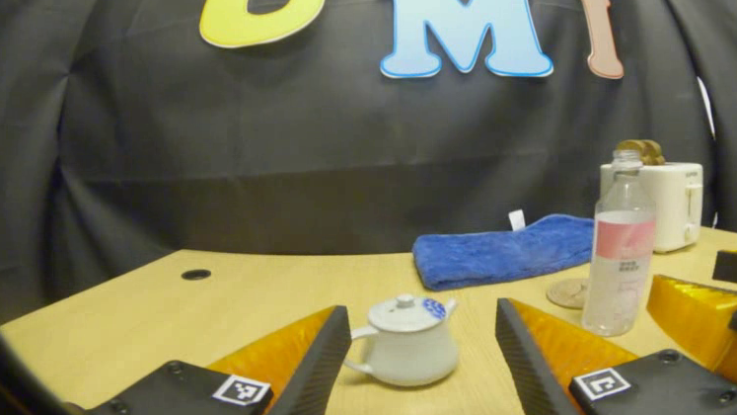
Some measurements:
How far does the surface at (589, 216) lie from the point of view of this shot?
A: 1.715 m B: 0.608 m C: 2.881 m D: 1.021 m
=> B
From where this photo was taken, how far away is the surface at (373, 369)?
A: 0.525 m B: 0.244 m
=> B
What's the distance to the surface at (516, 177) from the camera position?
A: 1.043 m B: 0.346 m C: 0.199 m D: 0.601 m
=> D
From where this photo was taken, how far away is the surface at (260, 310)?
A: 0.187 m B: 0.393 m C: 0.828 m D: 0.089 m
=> B
